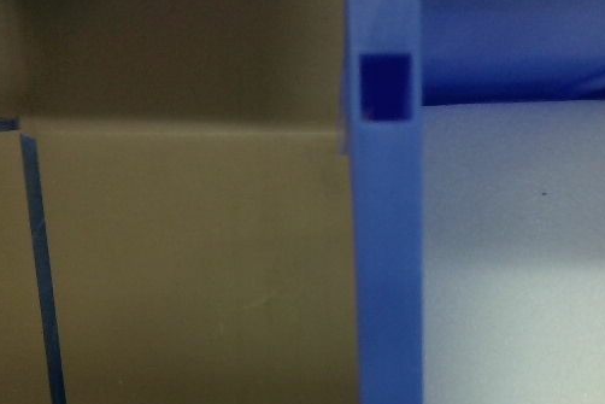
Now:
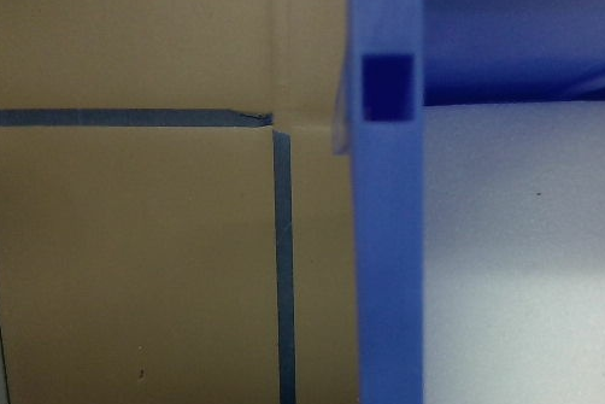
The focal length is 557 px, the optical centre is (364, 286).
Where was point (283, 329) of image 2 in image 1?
[49, 318]
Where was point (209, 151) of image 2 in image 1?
out of view
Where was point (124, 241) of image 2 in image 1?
out of view
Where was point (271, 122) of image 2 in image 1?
[21, 126]
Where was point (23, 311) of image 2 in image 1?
out of view
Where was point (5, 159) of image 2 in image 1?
out of view
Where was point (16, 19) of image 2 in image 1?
out of view
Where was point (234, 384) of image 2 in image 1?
[8, 369]
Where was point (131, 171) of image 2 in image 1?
out of view
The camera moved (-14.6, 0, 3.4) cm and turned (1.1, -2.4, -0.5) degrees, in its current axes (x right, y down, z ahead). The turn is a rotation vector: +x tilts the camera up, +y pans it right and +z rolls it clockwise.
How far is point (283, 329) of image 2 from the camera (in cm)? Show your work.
Same point in image 1: (49, 318)
Lens distortion: small
Without the rotation = (49, 318) rotated by (-1.1, 2.4, 0.5) degrees = (78, 325)
Parallax in x = 78 − 283 = -205 px
Pixels from centre = 78 − 364 = -286 px
Depth = (focal length × move right − pixels from centre × move ahead) / parallax = (557 × (-14.6) − (-286) × 3.4) / (-205) = (-8132.2 − (-972.4)) / (-205) = -7159.8 / (-205) = 34.9 cm
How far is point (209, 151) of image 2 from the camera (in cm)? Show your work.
Same point in image 1: out of view, so can't triangulate
Depth by eye ≈ 33.1 cm
